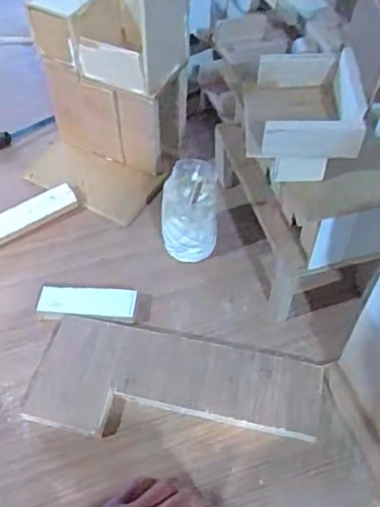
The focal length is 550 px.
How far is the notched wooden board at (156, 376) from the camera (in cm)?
57.0
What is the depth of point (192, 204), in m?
0.61
